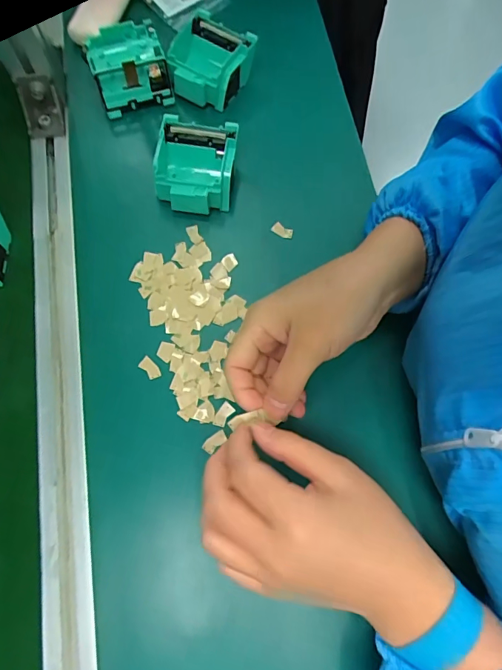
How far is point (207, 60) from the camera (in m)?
0.41
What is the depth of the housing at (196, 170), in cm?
40.0
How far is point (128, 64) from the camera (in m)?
0.40
